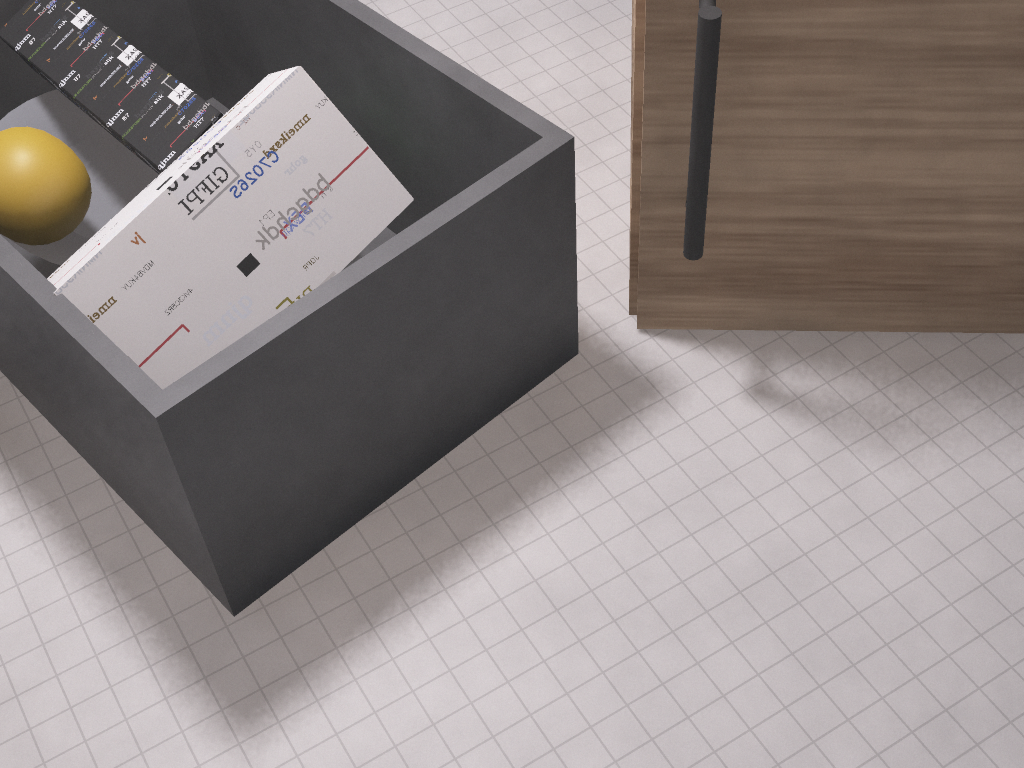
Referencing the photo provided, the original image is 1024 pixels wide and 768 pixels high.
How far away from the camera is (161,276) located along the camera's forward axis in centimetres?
68.0

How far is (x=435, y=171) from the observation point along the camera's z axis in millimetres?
827

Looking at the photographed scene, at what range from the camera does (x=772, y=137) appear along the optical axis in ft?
2.402

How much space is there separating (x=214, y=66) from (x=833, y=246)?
18.32 inches

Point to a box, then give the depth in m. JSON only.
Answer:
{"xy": [110, 80], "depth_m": 0.795}

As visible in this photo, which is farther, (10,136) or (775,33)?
(10,136)

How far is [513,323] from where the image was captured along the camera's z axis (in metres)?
0.775

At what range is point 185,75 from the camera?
3.257ft

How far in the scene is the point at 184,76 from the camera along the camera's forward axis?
3.256 ft

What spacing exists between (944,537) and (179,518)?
40.5 cm

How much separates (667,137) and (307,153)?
0.623ft

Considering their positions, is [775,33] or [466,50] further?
[466,50]

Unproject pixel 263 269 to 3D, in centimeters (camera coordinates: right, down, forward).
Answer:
(-12.5, -5.8, 70.0)

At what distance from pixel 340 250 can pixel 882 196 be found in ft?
0.973

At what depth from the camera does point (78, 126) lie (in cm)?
85.7

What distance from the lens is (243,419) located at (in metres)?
0.653

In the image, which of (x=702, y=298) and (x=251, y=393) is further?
(x=702, y=298)

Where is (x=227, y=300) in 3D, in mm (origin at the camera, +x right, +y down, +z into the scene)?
(-143, -42, 695)
